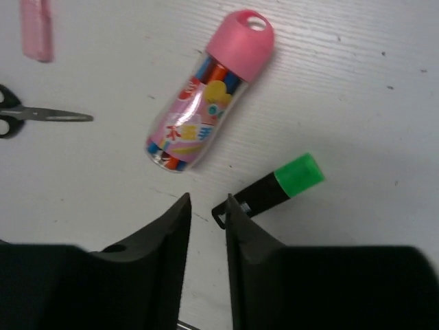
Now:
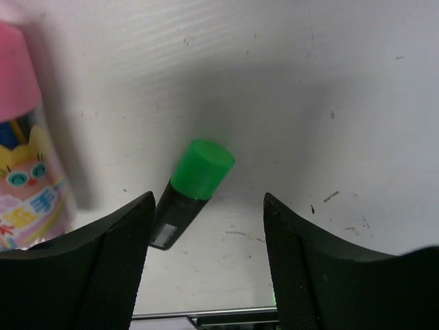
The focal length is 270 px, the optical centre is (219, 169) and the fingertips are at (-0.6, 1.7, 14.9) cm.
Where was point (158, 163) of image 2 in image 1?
[270, 157]
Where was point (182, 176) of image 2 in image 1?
[286, 167]
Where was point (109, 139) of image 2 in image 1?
[252, 127]
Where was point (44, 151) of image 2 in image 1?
[228, 107]
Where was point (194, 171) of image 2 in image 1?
[298, 168]
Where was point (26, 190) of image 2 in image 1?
[208, 119]
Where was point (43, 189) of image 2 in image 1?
[212, 126]
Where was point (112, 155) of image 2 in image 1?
[245, 137]
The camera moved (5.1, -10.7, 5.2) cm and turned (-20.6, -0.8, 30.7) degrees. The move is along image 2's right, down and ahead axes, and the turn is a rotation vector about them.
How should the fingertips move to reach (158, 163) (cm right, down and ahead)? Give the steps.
Match in image 1: (270, 157)
Lens distortion: small
Without the rotation = (270, 157) rotated by (20.6, 0.8, -30.7) degrees = (237, 29)
Disparity in y = 29 - 163 = -134 px
Pixels from centre = 29 - 169 = -140 px
Depth = (focal length · move down - pixels from centre · move ahead) / disparity = (270 · (-10.7) - (-140) · 5.2) / (-134) = (-2889 - (-728)) / (-134) = -2161 / (-134) = 16.1 cm
Right of the camera = (x - centre x) · depth / focal length = (158 - 219) · 16.1 / 270 = -3.6 cm
Down from the camera = (y - centre y) · depth / focal length = (163 - 169) · 16.1 / 270 = -0.4 cm
Offset = (right, down, depth) - fingertips = (-3.6, -0.4, 16.1) - (-0.6, 1.7, 14.9) = (-3.0, -2.1, 1.2) cm
Between the fingers? no
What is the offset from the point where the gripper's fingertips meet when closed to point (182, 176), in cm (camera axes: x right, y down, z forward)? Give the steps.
Match in image 1: (286, 167)
Lens distortion: small
Without the rotation = (286, 167) rotated by (20.6, 0.8, -30.7) degrees = (258, 30)
Disparity in y = 30 - 176 = -146 px
Pixels from centre = 30 - 169 = -139 px
Depth = (focal length · move down - pixels from centre · move ahead) / disparity = (270 · (-10.7) - (-139) · 5.2) / (-146) = (-2889 - (-722.8)) / (-146) = -2166.2 / (-146) = 14.8 cm
Right of the camera = (x - centre x) · depth / focal length = (182 - 219) · 14.8 / 270 = -2.0 cm
Down from the camera = (y - centre y) · depth / focal length = (176 - 169) · 14.8 / 270 = 0.4 cm
Offset = (right, down, depth) - fingertips = (-2.0, 0.4, 14.8) - (-0.6, 1.7, 14.9) = (-1.4, -1.3, -0.1) cm
Between the fingers? maybe
